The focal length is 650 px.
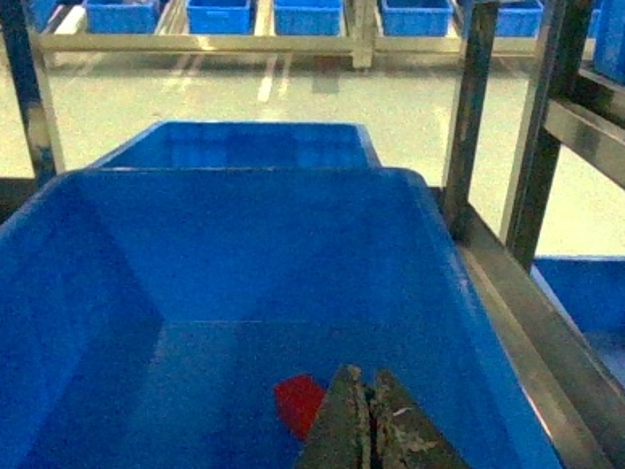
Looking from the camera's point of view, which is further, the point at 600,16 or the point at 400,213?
the point at 600,16

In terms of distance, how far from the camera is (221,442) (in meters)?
0.504

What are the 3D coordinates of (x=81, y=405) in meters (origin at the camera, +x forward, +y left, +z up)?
(0.538, 0.195, -0.144)

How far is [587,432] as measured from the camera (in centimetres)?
56.4

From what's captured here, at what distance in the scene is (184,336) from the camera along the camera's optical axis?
2.092ft

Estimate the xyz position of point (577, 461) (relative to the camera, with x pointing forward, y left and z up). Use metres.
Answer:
(0.531, -0.218, -0.188)

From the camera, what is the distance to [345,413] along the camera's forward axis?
8.5 centimetres

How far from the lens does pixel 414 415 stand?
86mm

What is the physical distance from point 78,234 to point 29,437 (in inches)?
7.35

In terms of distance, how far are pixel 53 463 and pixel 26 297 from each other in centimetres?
12.6

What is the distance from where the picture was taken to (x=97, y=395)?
1.808 feet

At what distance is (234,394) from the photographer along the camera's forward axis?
559 mm

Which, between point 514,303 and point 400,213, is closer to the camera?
point 400,213

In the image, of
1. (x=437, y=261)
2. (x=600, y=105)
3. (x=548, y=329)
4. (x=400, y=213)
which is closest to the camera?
(x=437, y=261)

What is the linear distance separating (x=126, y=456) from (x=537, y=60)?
29.86 inches

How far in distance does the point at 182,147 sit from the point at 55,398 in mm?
556

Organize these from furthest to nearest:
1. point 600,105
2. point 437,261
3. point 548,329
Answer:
point 600,105, point 548,329, point 437,261

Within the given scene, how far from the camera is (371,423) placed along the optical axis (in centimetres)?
8.8

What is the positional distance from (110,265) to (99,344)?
3.05 inches

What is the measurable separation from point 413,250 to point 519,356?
9.96 inches

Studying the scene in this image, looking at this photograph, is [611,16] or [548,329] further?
[611,16]

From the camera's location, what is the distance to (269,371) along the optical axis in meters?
0.589

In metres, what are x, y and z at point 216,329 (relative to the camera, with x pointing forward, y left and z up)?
(0.650, 0.097, -0.097)
